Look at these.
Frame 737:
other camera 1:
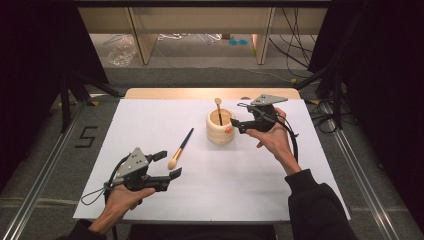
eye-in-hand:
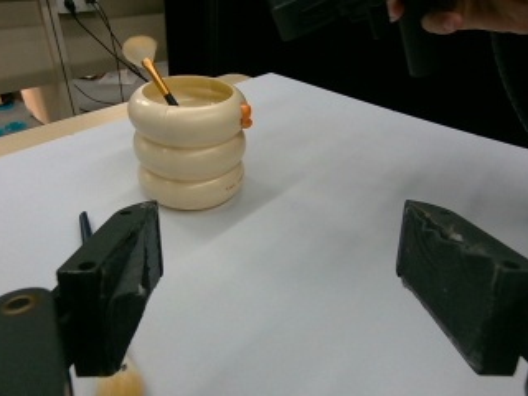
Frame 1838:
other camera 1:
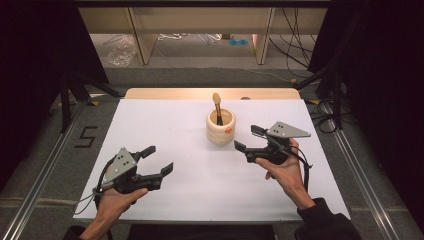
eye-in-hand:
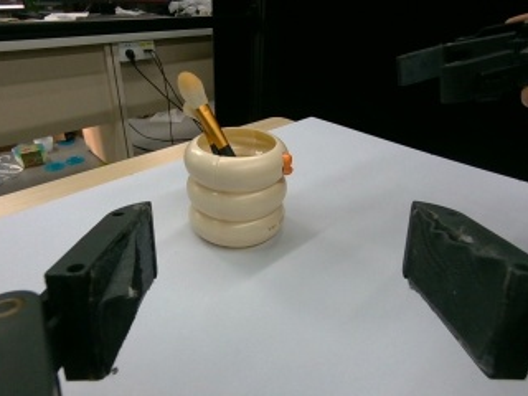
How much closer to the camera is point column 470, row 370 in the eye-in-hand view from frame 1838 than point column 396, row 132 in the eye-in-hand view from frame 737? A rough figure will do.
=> 26 centimetres
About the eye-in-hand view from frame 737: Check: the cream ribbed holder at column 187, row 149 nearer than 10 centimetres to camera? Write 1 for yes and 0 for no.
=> 0
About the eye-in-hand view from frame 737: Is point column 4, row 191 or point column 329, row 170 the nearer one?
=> point column 4, row 191
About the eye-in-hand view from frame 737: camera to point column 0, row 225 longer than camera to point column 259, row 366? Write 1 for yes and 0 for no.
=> 1
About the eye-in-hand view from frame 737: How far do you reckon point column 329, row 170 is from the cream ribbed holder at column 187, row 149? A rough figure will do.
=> about 18 centimetres
